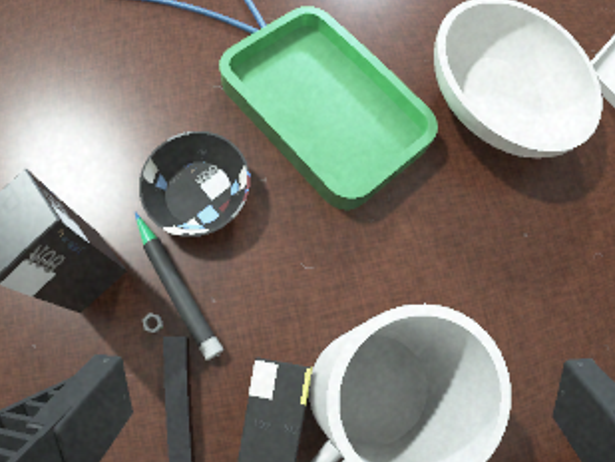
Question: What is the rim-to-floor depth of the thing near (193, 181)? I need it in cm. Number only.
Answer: 1.7

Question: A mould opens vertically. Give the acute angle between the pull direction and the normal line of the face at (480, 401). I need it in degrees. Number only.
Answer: 90

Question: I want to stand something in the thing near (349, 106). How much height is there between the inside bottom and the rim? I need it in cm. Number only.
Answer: 1.4

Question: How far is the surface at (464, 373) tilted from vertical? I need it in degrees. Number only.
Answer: 0

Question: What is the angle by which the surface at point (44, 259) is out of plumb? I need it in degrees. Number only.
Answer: 0

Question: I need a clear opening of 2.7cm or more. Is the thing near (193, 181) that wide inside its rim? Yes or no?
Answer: yes

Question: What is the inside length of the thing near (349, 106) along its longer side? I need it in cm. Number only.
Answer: 11.4

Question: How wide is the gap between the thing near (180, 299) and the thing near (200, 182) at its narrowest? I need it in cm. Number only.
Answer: 0.8

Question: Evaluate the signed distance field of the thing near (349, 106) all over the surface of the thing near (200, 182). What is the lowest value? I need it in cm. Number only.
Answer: 2.3

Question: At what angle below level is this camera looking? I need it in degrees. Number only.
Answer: 73

